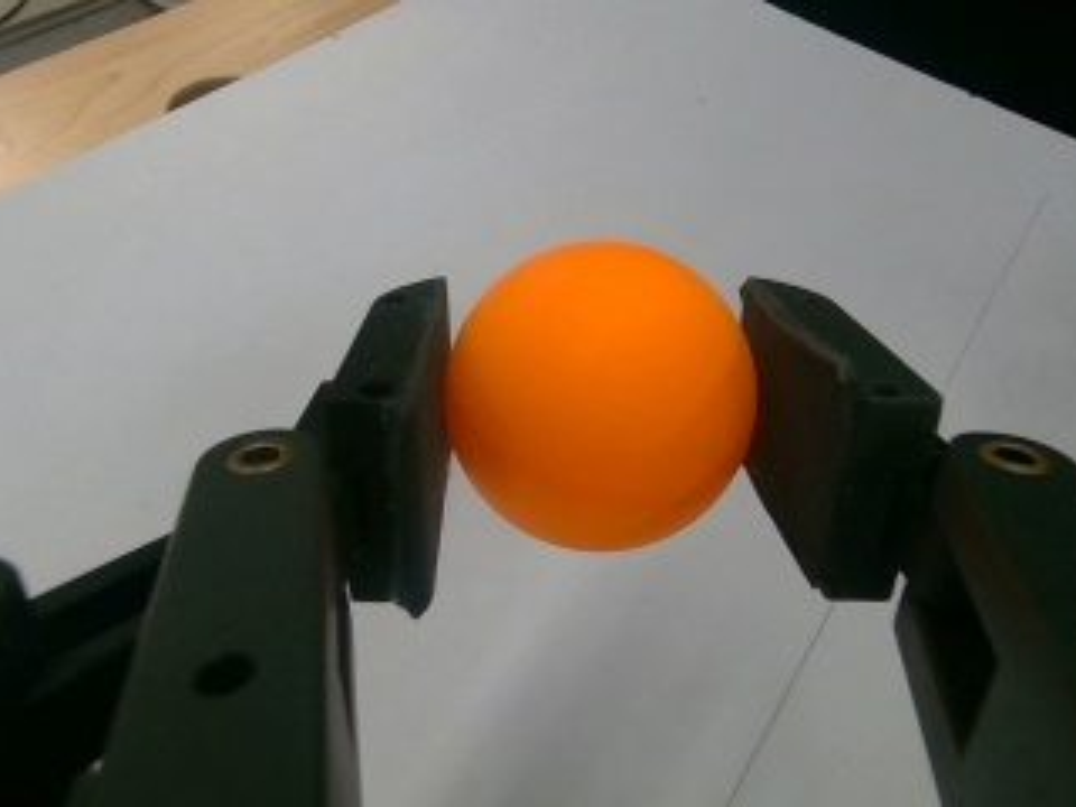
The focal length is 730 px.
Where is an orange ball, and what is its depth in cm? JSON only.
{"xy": [600, 385], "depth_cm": 9.6}
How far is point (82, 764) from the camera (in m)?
0.066
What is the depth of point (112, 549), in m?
0.182
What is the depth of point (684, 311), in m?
0.101
